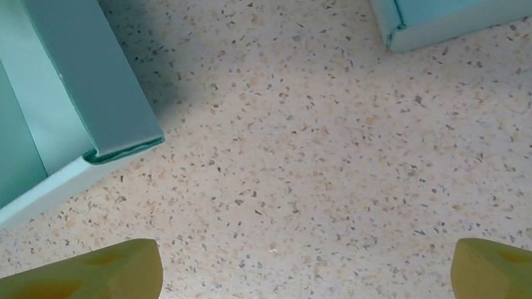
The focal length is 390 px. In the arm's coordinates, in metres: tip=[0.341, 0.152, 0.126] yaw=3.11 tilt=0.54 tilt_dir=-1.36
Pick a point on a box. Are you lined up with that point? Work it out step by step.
Box: pixel (49, 100)
Spot straight below the gripper: (335, 191)
Offset right in the picture ≈ -0.170 m
Offset up in the picture ≈ 0.052 m
Picture right, in the arm's axes = (cos(yaw), sin(yaw)) = (cos(3.11), sin(3.11)) = (-1.000, 0.032)
Picture up, in the arm's axes = (-sin(yaw), cos(yaw)) = (-0.032, -1.000)
Move = offset right · picture right + offset up · picture up = -0.170 · (-1.000, 0.032) + 0.052 · (-0.032, -1.000) = (0.168, -0.057) m
Goal = tip + move = (0.341, 0.152) + (0.168, -0.057) = (0.509, 0.095) m
Length of the move = √(0.168² + (-0.057)²) = 0.177 m
Lined up (within 0.02 m)? 0.177 ≥ 0.02, so no
